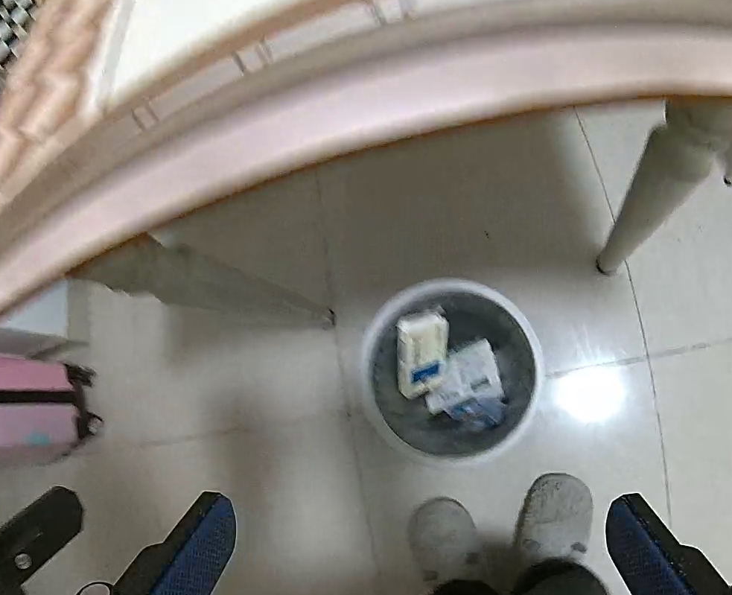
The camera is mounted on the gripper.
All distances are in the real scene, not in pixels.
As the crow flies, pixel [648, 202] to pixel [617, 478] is 50.8 cm.
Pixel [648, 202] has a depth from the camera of 46.8 cm.
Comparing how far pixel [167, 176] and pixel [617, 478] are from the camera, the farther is pixel [617, 478].
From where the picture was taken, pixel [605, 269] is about 74.9 cm away.
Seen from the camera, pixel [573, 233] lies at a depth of 80.7 cm.
